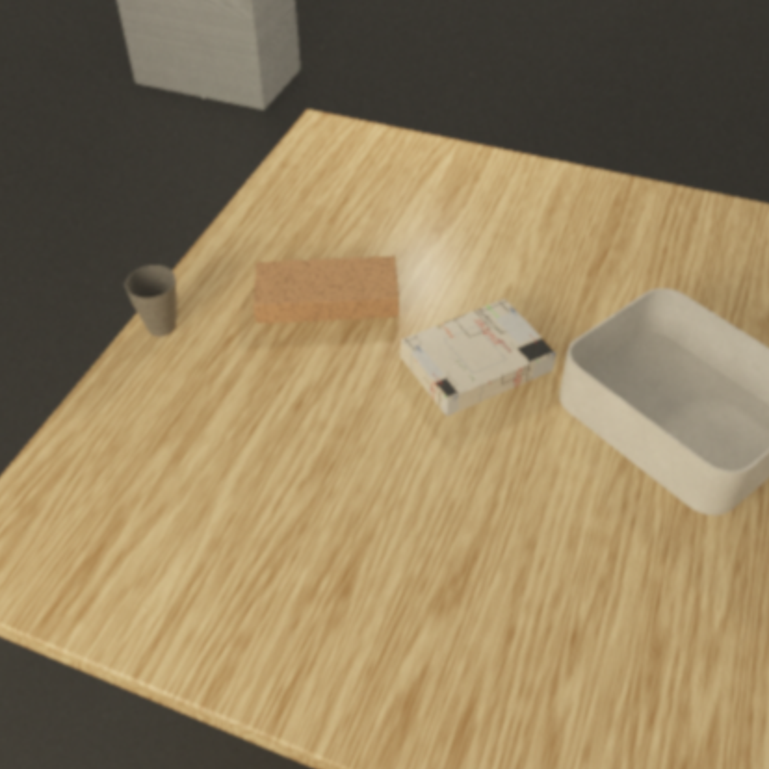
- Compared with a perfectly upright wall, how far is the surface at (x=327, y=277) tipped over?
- around 90°
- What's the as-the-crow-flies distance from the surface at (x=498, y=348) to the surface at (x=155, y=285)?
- around 0.418 m
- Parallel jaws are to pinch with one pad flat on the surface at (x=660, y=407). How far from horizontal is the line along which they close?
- around 90°
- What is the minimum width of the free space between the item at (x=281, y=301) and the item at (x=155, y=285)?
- around 0.091 m
